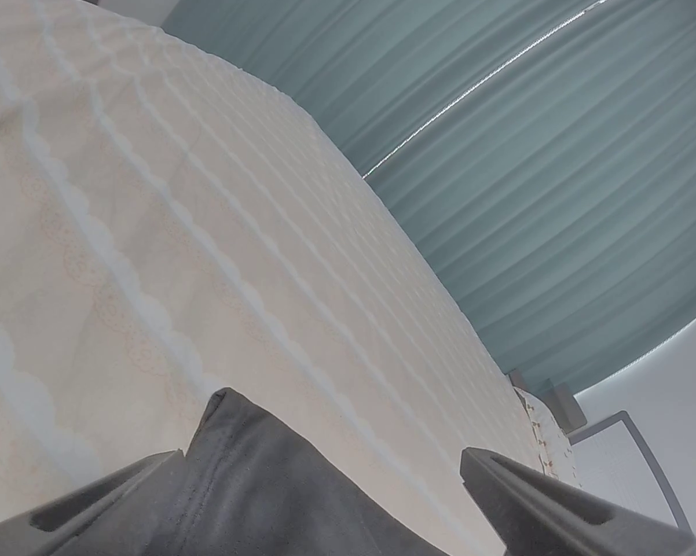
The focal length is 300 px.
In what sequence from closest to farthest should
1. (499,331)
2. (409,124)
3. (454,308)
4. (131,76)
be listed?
(131,76)
(454,308)
(409,124)
(499,331)

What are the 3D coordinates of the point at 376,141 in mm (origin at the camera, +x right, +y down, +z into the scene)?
(141, -644, 1368)

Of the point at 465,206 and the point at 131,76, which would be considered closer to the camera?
the point at 131,76

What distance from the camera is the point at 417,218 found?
144.5 centimetres

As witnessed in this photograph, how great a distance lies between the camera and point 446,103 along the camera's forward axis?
1251 mm

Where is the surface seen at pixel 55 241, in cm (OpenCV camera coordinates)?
(-14.7, -2.3, 11.2)

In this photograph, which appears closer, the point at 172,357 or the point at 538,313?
the point at 172,357

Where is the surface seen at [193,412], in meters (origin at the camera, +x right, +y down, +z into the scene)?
(-0.076, 0.066, 0.127)

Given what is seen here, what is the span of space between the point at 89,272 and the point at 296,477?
15.6 centimetres

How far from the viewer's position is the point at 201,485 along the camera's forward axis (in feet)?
0.339

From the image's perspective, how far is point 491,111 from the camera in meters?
1.219

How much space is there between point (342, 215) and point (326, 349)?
346mm

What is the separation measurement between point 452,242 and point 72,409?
150.6cm

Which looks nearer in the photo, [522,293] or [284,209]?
[284,209]

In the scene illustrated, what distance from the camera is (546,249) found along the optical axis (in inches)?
52.40

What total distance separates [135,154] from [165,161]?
0.030m

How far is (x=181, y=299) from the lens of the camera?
0.163 m

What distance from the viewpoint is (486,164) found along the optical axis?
1297 millimetres

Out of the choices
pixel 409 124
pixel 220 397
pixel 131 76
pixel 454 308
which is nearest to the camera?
pixel 220 397

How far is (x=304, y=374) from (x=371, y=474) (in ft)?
0.309

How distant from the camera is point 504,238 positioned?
1.369m

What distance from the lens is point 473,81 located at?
46.87 inches

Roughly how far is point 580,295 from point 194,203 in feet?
5.707
